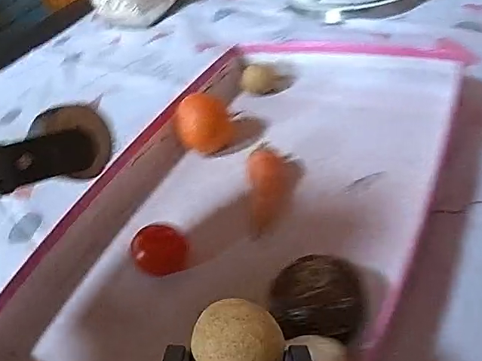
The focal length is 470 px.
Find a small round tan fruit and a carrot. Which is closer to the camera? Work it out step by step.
Small round tan fruit: at (234, 339), depth ~ 11.4 cm
Carrot: at (264, 166), depth ~ 25.7 cm
Comparison: 11.4 < 25.7
Closer to the camera: small round tan fruit
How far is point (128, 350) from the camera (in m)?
0.221
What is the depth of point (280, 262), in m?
0.231
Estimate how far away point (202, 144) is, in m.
0.295
